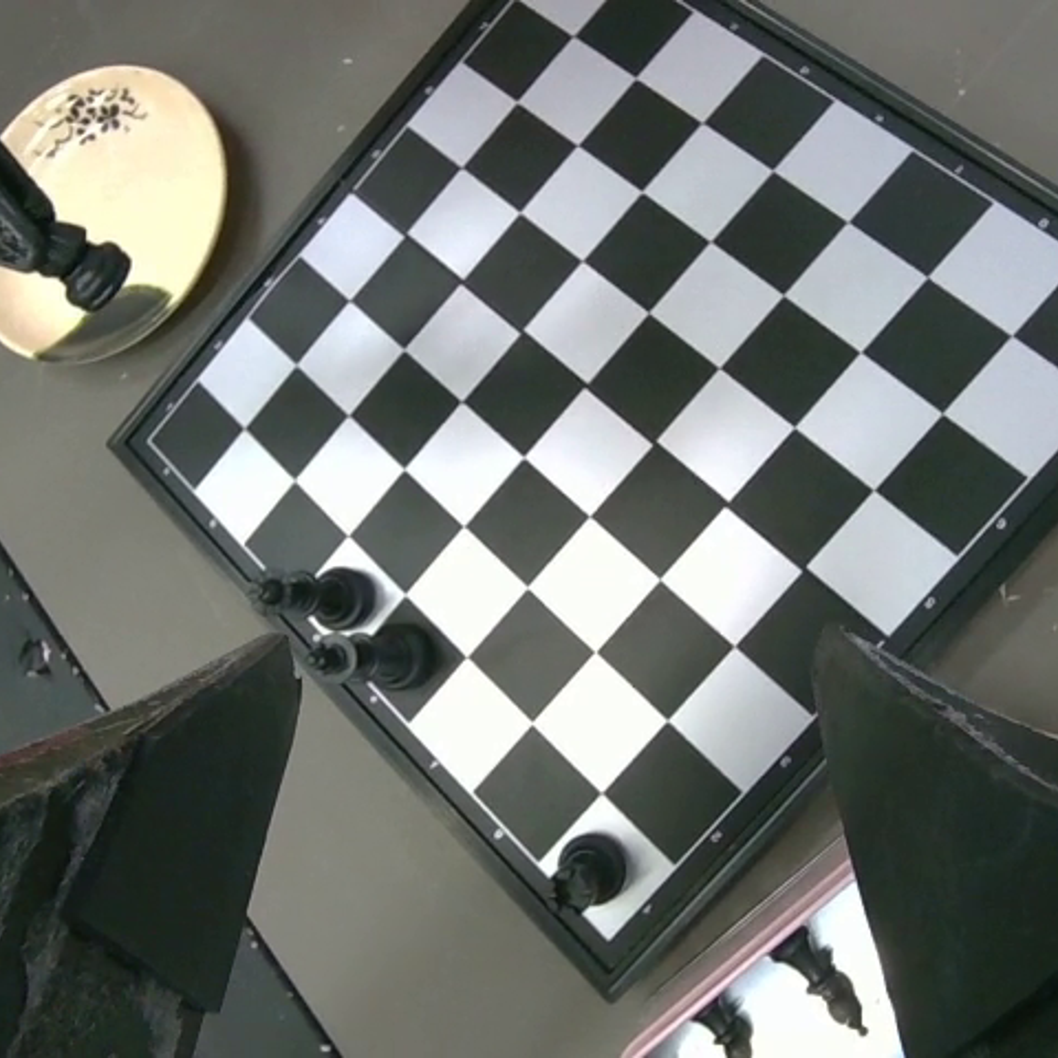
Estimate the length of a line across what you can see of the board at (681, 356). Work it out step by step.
Actual size: about 31.2 cm
Endpoints: (353, 713), (913, 104)
Size in pixels = sqrt((913 - 353)^2 + (713 - 104)^2) = 827 px
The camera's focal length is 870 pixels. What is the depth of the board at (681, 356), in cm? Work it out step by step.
Depth = focal length * actual size / size in pixels = 870 * 31.2 / 827 = 32.8 cm
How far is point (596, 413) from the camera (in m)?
0.329
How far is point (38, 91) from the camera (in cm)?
45.4
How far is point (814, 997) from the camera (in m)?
0.295
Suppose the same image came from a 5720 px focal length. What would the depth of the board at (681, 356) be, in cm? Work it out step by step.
Depth = focal length * actual size / size in pixels = 5720 * 31.2 / 827 = 215.8 cm
